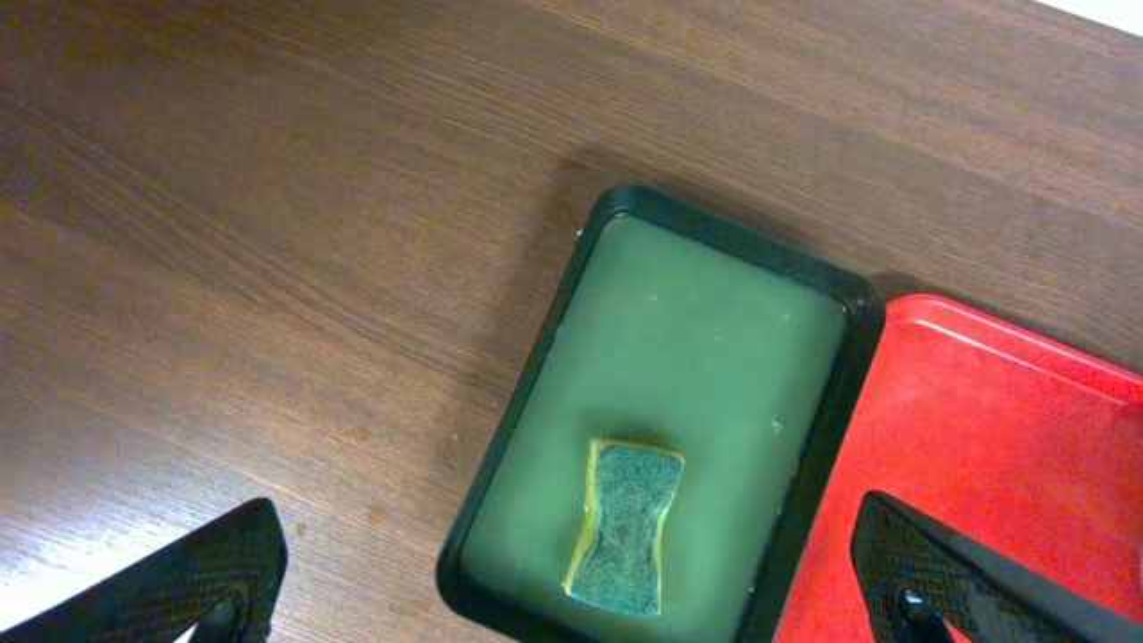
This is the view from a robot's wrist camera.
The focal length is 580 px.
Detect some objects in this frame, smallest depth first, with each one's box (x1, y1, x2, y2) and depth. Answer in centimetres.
green tray: [438, 186, 884, 641], 35.9 cm
red tray: [777, 295, 1143, 643], 37.1 cm

